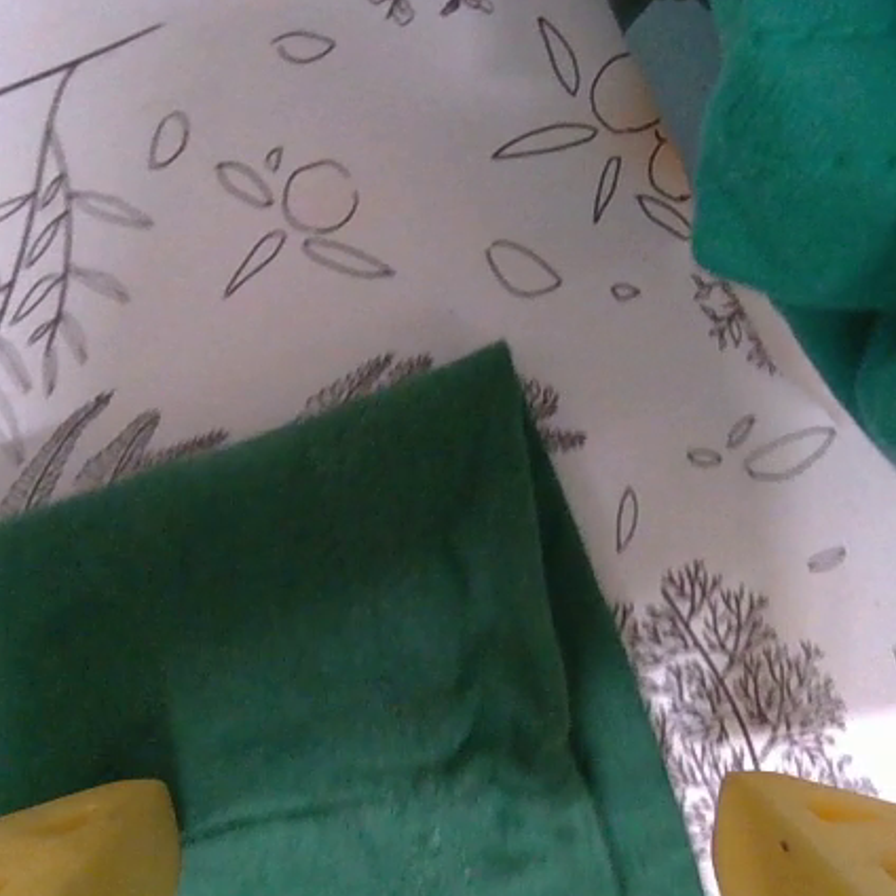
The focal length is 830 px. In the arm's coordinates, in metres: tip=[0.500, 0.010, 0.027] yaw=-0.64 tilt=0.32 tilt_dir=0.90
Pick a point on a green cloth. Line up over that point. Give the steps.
Green cloth: at (334, 626)
Spot straight below the gripper: (445, 777)
Gap right in the picture ≈ -0.014 m
Gap up in the picture ≈ 0.020 m
Picture right, in the arm's axes = (cos(yaw), sin(yaw)) = (cos(-0.64), sin(-0.64)) = (0.802, -0.597)
Picture up, in the arm's axes = (-sin(yaw), cos(yaw)) = (0.597, 0.802)
Move = gap right · picture right + gap up · picture up = -0.014 · (0.802, -0.597) + 0.020 · (0.597, 0.802) = (0.001, 0.024) m
New position = tip + move = (0.500, 0.010) + (0.001, 0.024) = (0.501, 0.034) m
Length of the move = √(0.001² + 0.024²) = 0.024 m
Lined up to begin with (within 0.02 m)? 0.024 ≥ 0.02, so no
